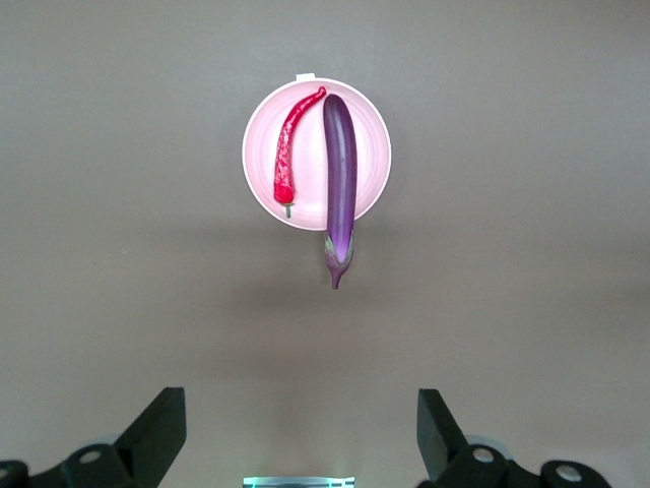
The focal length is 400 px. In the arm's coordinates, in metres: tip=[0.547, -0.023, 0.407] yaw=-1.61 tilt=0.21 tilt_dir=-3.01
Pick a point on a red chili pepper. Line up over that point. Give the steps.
Red chili pepper: pixel (282, 182)
Going straight down, the gripper lands at: (310, 209)
Gap right in the picture: about -0.035 m
Gap up in the picture: about 0.041 m
Picture right, in the arm's axes = (cos(yaw), sin(yaw)) = (cos(-1.61), sin(-1.61)) = (-0.039, -0.999)
Picture up, in the arm's axes = (-sin(yaw), cos(yaw)) = (0.999, -0.039)
Move = gap right * picture right + gap up * picture up = -0.035 * (-0.039, -0.999) + 0.041 * (0.999, -0.039) = (0.042, 0.033) m
Goal = tip + move = (0.547, -0.023) + (0.042, 0.033) = (0.589, 0.010) m
Distance to move = sqrt(0.042^2 + 0.033^2) = 0.053 m
Lined up to begin with (within 0.02 m)? 0.053 >= 0.02, so no
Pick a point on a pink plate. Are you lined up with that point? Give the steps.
Pink plate: pixel (265, 124)
Going straight down, the gripper lands at: (310, 209)
Gap right in the picture: about -0.055 m
Gap up in the picture: about 0.116 m
Picture right, in the arm's axes = (cos(yaw), sin(yaw)) = (cos(-1.61), sin(-1.61)) = (-0.039, -0.999)
Picture up, in the arm's axes = (-sin(yaw), cos(yaw)) = (0.999, -0.039)
Move = gap right * picture right + gap up * picture up = -0.055 * (-0.039, -0.999) + 0.116 * (0.999, -0.039) = (0.118, 0.050) m
Goal = tip + move = (0.547, -0.023) + (0.118, 0.050) = (0.665, 0.027) m
Distance to move = sqrt(0.118^2 + 0.050^2) = 0.128 m
Lined up (within 0.02 m)? 0.128 >= 0.02, so no
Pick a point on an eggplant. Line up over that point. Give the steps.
Eggplant: pixel (337, 119)
Going straight down, the gripper lands at: (310, 209)
Gap right in the picture: about 0.039 m
Gap up in the picture: about 0.120 m
Picture right, in the arm's axes = (cos(yaw), sin(yaw)) = (cos(-1.61), sin(-1.61)) = (-0.039, -0.999)
Picture up, in the arm's axes = (-sin(yaw), cos(yaw)) = (0.999, -0.039)
Move = gap right * picture right + gap up * picture up = 0.039 * (-0.039, -0.999) + 0.120 * (0.999, -0.039) = (0.118, -0.044) m
Goal = tip + move = (0.547, -0.023) + (0.118, -0.044) = (0.665, -0.067) m
Distance to move = sqrt(0.118^2 + (-0.044)^2) = 0.126 m
Lined up to begin with (within 0.02 m)? 0.126 >= 0.02, so no
